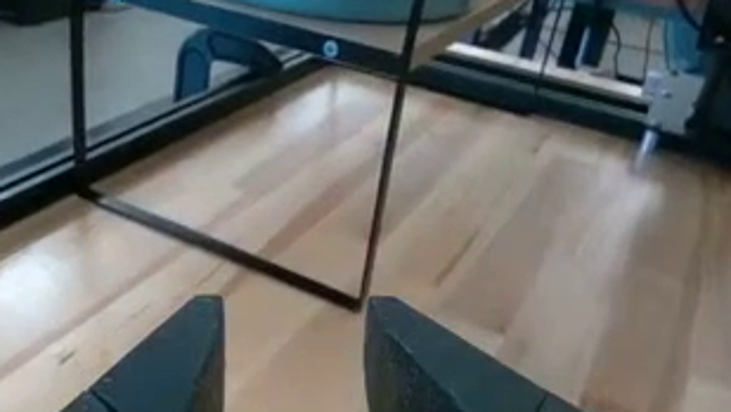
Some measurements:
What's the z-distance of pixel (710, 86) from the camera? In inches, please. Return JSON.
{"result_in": 27.8}
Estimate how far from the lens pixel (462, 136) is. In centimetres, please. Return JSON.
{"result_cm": 68.0}
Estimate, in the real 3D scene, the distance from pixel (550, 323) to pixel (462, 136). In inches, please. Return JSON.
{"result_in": 10.5}
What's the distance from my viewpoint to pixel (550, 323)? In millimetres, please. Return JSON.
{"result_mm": 446}
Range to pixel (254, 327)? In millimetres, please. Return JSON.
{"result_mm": 391}
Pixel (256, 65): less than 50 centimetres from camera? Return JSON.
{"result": false}
